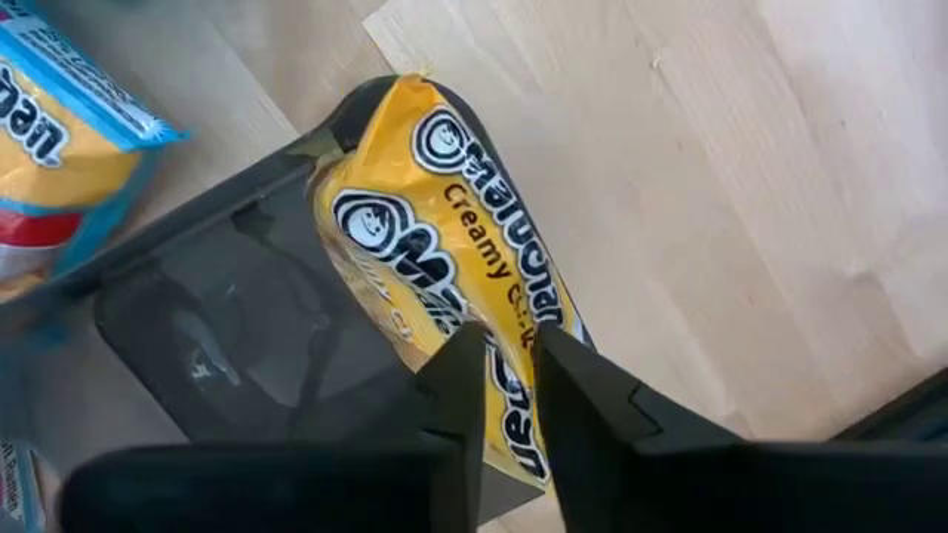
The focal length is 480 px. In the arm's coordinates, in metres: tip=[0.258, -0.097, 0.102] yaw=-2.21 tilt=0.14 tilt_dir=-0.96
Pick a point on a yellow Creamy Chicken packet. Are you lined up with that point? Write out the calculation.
Yellow Creamy Chicken packet: pixel (439, 256)
Where the gripper would land: (514, 334)
Offset right in the picture ≈ -0.019 m
Offset up in the picture ≈ 0.020 m
Picture right, in the arm's axes = (cos(yaw), sin(yaw)) = (cos(-2.21), sin(-2.21)) = (-0.597, -0.803)
Picture up, in the arm's axes = (-sin(yaw), cos(yaw)) = (0.803, -0.597)
Move = offset right × picture right + offset up × picture up = -0.019 × (-0.597, -0.803) + 0.020 × (0.803, -0.597) = (0.027, 0.003) m
Target = tip + move = (0.258, -0.097) + (0.027, 0.003) = (0.285, -0.094) m
Distance to move = √(0.027² + 0.003²) = 0.027 m
Lined up (within 0.02 m)? 0.027 ≥ 0.02, so no
